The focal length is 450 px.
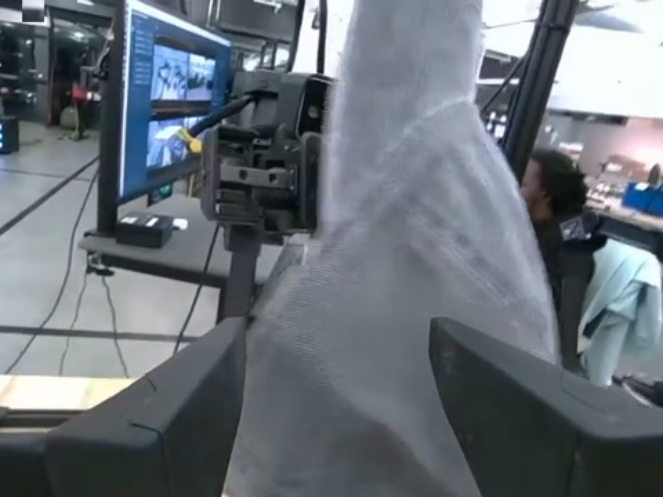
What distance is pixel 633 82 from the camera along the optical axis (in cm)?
441.5

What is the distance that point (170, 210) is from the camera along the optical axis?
125.1 centimetres

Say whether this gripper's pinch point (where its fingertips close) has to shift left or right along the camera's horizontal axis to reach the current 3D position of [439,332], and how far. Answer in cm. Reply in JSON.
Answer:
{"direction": "right", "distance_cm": 2.4}

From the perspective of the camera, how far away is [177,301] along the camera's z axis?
9.725ft

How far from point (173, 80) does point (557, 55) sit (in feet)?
2.785

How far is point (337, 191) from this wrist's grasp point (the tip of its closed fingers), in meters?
0.045

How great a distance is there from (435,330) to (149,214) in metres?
1.147

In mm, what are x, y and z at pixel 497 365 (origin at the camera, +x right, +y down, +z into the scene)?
(28, 20, 80)

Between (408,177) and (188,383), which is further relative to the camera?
(408,177)

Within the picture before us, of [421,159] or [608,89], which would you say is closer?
[421,159]

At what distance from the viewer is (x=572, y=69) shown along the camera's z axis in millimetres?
4562

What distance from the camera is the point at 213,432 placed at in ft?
0.254

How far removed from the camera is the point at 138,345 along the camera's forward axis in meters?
2.392

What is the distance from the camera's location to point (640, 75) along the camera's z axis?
4.386 meters

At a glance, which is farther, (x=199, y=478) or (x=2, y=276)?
(x=2, y=276)

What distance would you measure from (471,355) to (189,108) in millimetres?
1294

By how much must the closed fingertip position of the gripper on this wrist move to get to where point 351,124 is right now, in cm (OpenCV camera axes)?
(0.6, -5.8, 2.8)

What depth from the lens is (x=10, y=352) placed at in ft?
6.939

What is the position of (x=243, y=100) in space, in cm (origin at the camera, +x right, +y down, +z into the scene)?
(-7.4, -12.5, 37.1)

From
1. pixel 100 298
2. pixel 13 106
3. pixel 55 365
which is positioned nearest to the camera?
pixel 55 365

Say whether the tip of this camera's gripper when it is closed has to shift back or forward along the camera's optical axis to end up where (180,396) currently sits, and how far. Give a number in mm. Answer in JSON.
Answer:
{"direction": "back", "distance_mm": 44}

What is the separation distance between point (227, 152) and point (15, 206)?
15.859 feet

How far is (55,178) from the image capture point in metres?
4.914

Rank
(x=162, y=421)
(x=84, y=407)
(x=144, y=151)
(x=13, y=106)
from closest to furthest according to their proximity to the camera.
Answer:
(x=162, y=421) → (x=84, y=407) → (x=144, y=151) → (x=13, y=106)

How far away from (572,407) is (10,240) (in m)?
4.170

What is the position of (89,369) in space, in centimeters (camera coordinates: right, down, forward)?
(-122.2, 60.9, 213.7)

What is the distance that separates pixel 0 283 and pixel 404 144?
3361 millimetres
